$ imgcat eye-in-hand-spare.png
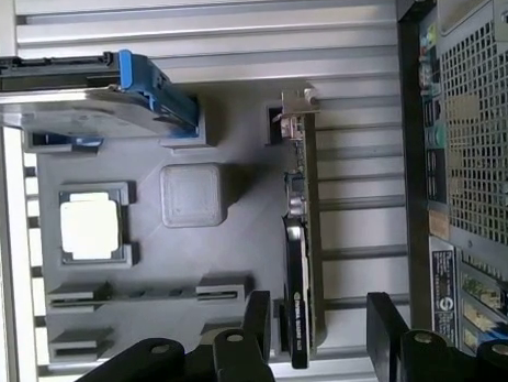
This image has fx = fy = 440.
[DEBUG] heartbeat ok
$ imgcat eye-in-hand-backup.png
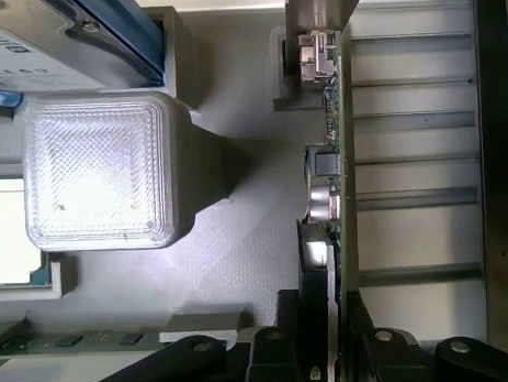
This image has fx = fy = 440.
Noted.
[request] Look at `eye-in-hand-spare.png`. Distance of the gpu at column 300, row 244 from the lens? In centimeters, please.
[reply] 26.2 centimeters
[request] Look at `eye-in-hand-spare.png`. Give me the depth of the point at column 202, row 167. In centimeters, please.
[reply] 20.0 centimeters
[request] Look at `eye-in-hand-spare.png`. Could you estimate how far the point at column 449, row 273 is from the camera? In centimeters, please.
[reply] 31.5 centimeters
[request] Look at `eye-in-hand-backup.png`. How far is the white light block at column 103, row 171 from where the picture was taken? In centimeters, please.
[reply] 8.1 centimeters
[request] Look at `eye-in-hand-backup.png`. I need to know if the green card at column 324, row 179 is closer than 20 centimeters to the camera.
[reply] yes
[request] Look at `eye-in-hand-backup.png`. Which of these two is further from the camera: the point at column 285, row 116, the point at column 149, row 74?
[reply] the point at column 285, row 116
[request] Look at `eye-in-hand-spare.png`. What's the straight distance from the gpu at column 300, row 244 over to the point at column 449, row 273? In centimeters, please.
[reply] 13.2 centimeters
